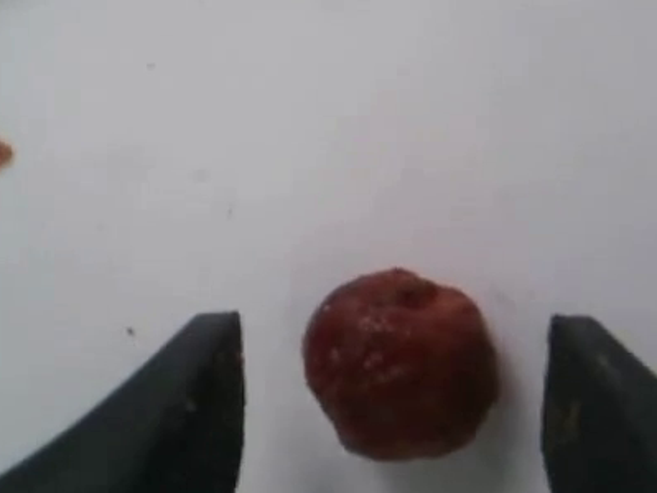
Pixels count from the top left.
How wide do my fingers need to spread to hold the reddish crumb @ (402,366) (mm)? Probably around 28 millimeters.
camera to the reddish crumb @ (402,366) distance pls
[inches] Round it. Maybe 5 inches.
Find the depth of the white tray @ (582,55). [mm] That's 121 millimeters.
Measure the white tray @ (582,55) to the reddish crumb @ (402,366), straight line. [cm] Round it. Straight line: 5 centimeters.
